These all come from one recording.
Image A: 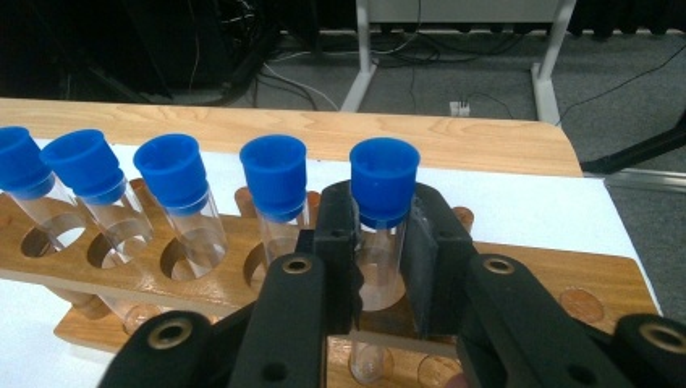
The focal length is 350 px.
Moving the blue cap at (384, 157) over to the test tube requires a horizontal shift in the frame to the left.
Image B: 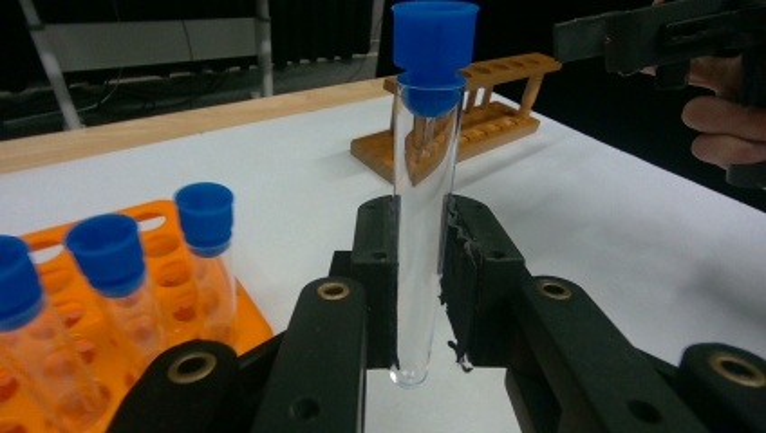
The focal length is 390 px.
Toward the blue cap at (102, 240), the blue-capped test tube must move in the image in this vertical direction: down.
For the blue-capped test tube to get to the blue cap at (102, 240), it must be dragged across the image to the left.
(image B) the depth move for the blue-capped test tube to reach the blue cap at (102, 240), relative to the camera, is farther
